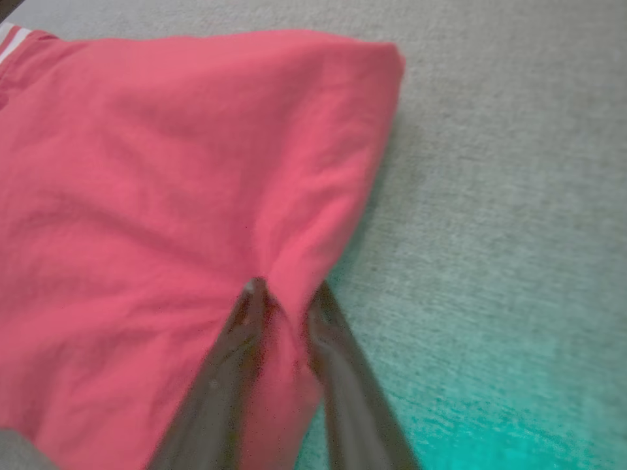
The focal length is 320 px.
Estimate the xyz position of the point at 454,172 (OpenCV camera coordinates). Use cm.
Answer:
(4.1, -1.8, 10.1)

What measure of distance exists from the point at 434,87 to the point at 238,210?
0.078m

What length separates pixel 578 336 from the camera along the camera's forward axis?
0.077 m

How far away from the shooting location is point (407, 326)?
8.7cm

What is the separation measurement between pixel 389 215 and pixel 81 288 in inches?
4.02

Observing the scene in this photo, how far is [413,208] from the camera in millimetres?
100

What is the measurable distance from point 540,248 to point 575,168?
25 millimetres

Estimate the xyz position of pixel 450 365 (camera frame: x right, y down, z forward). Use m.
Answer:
(0.034, 0.033, 0.081)

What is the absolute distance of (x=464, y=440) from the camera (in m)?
0.074

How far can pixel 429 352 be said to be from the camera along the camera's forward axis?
0.084m

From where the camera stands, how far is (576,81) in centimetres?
10.4

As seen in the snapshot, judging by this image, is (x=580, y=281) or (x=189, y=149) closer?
(x=580, y=281)

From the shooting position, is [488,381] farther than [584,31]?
No

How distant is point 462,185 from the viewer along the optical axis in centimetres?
9.9

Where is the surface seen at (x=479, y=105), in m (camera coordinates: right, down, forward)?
(0.052, -0.041, 0.109)

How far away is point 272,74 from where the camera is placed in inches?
3.82

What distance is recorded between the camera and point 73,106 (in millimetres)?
115

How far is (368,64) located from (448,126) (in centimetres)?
3.2

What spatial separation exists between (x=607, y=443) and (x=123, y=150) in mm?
153

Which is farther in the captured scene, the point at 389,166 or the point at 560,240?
the point at 389,166

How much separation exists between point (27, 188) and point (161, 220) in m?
0.056
